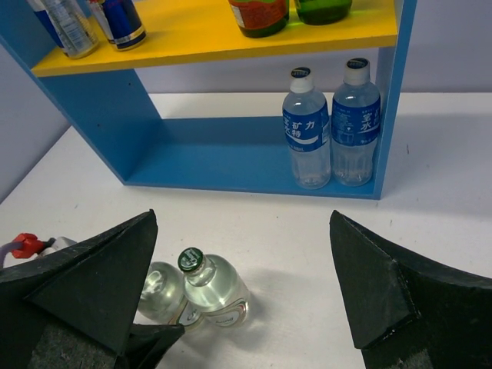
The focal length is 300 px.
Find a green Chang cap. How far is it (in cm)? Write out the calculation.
Location: (190, 259)
Edge pixels: (180, 269), (199, 250)
Span in pixels = sqrt((199 - 180)^2 + (269 - 250)^2) = 27 px
Physical span: about 2.6 cm
Distance = focal length * physical span / span in pixels = 300 * 2.6 / 27 = 28.9 cm
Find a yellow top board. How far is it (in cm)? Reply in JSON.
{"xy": [188, 31], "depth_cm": 39.4}
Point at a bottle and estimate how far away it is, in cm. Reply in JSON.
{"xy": [356, 115], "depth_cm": 38.8}
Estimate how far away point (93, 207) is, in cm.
61.9
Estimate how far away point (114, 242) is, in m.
0.107
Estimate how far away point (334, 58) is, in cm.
63.3
